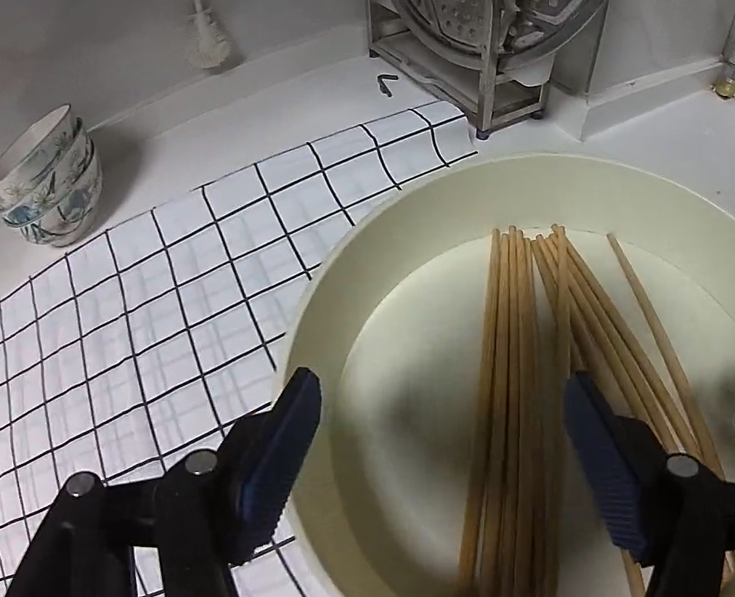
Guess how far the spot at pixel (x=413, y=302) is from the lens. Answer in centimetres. Approximately 25.9cm.
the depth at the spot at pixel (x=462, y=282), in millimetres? Approximately 263mm.
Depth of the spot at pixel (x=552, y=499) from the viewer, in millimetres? Approximately 188mm.
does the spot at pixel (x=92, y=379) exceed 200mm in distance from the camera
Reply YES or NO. YES.
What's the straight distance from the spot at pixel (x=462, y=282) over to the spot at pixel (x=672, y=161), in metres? Approximately 0.275m.
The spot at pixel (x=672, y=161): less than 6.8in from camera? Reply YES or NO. NO.
